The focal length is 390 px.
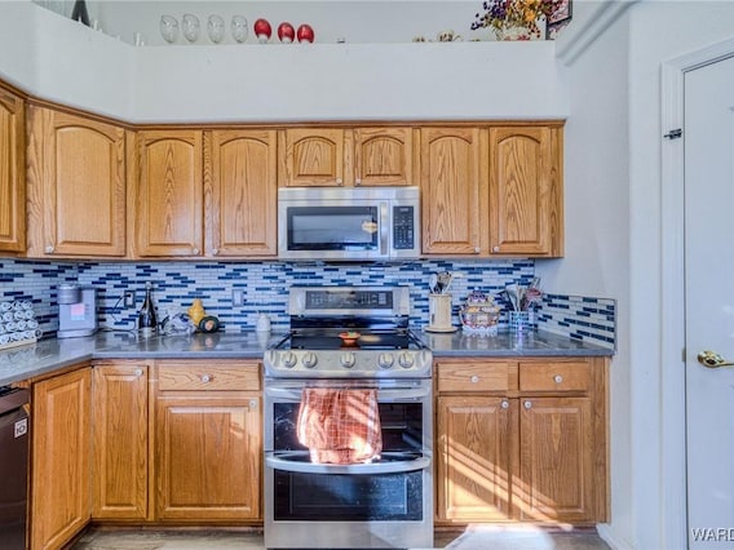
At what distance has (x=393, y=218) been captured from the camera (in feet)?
7.05

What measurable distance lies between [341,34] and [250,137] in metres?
1.09

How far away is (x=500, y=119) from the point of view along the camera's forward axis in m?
2.21

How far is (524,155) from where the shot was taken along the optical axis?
2.24 m

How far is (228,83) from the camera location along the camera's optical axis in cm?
214

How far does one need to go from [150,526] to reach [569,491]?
2.05 meters

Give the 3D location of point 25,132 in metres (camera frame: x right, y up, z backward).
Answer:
(-1.69, 0.71, -1.83)

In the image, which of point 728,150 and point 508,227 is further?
point 508,227

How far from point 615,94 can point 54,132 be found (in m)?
2.75

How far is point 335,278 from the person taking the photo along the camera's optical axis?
2520 millimetres

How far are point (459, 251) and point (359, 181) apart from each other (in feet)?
2.27

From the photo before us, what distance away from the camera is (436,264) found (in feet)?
8.31

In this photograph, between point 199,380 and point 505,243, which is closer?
point 199,380

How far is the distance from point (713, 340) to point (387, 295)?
1.51 meters

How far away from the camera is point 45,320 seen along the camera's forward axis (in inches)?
87.2

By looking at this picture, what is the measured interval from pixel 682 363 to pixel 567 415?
0.52 m

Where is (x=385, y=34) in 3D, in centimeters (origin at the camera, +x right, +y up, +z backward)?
(12, 165, -264)

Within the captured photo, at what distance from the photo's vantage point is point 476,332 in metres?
2.37

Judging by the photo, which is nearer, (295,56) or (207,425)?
(207,425)

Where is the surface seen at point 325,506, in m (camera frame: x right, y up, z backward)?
(-0.20, -1.06, -1.76)

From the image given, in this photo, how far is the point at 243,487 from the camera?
182cm
